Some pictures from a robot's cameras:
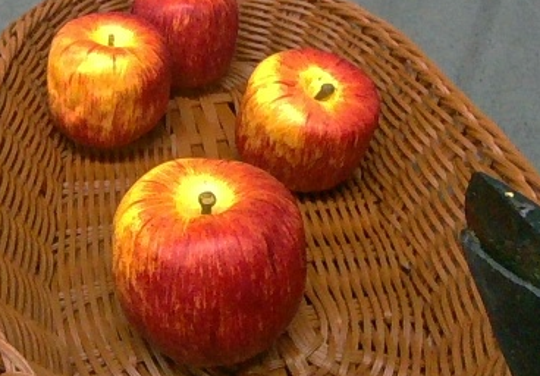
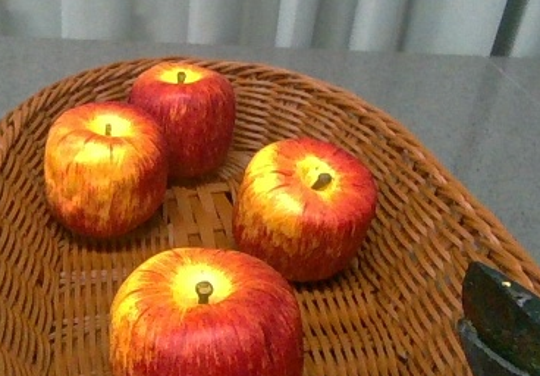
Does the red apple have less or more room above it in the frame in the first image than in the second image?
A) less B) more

A) less

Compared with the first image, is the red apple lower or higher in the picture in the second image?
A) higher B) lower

B) lower

